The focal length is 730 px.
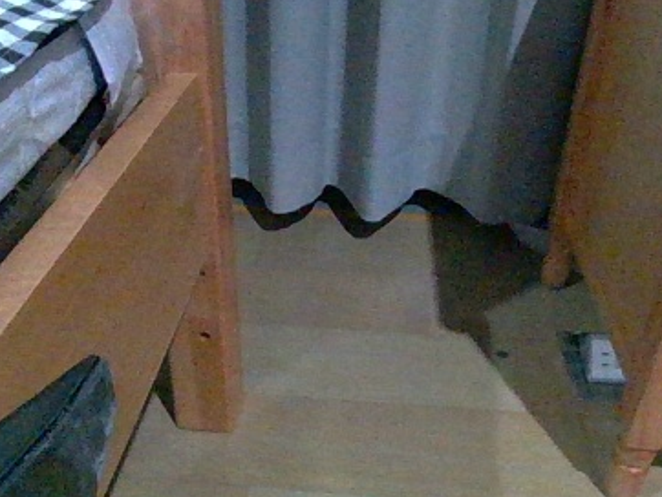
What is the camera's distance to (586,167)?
31.06 inches

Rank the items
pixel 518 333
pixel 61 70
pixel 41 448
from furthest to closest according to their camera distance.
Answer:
pixel 518 333
pixel 61 70
pixel 41 448

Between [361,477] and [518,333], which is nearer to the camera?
[361,477]

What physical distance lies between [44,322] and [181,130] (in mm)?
221

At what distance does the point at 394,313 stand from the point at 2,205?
0.642m

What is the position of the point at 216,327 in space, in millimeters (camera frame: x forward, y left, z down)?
(670, 104, 72)

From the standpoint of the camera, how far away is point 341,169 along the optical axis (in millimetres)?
1080

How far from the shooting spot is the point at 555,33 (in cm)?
89.2

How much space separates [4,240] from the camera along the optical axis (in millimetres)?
345

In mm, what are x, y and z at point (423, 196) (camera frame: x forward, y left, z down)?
(1186, -150, -85)

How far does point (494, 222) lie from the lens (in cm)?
105.3

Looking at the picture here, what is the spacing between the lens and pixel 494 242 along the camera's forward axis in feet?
3.552

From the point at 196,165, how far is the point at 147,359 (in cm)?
16.0

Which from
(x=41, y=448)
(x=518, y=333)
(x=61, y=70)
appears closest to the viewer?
(x=41, y=448)

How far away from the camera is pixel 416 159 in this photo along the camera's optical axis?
3.454ft

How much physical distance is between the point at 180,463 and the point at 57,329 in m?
0.430

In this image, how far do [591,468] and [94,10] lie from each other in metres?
0.615

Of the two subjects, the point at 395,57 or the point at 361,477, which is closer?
the point at 361,477

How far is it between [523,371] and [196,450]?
0.380 metres

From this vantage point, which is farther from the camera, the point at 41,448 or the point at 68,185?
the point at 68,185

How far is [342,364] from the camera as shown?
84.9 cm

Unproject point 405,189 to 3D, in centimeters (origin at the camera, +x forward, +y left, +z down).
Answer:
(107.8, -10.9, -8.8)

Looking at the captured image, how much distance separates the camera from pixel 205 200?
573 millimetres
